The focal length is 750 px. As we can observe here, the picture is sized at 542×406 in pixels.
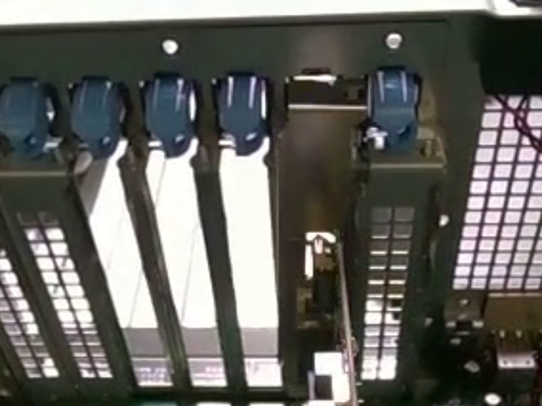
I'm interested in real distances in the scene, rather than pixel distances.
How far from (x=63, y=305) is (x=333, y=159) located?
105 millimetres

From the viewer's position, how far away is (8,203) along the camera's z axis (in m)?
0.216

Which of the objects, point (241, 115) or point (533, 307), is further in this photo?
point (533, 307)

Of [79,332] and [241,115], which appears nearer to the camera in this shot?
[241,115]

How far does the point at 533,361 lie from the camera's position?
0.266m

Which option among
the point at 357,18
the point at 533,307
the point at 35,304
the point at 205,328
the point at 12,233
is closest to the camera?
the point at 357,18

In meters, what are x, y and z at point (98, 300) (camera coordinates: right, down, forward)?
(-0.057, 0.032, 0.244)

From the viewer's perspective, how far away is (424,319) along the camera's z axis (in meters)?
0.248

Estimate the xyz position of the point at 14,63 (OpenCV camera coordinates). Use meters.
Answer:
(-0.070, -0.038, 0.209)

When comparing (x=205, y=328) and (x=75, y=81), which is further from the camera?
(x=205, y=328)

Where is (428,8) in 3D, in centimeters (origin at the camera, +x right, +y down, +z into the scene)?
(3.7, -4.5, 18.0)

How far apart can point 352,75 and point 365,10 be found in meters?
0.027

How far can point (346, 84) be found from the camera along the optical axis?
0.205 m

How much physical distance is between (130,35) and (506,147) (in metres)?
0.111

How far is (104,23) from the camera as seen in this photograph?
0.607 feet

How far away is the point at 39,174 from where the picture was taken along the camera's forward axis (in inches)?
8.22

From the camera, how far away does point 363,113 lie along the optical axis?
0.202m

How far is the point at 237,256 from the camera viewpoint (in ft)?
1.133

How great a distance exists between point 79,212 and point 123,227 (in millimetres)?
152

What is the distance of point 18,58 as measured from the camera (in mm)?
208

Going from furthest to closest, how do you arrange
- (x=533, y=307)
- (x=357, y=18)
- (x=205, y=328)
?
1. (x=205, y=328)
2. (x=533, y=307)
3. (x=357, y=18)

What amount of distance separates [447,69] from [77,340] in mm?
152

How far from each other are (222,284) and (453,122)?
0.283 ft
